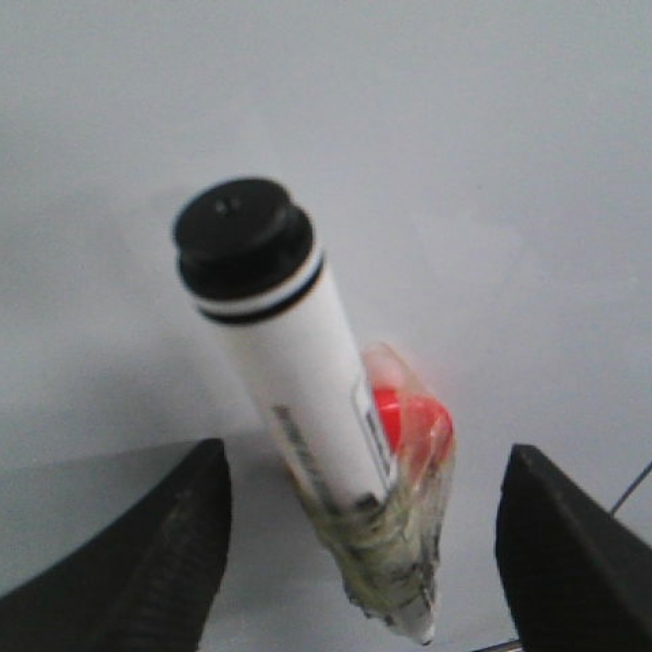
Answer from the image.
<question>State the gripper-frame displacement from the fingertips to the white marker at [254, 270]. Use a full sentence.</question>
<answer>In the end effector's own frame, reaching the white marker takes a move of 12mm left, 51mm up and 33mm back.</answer>
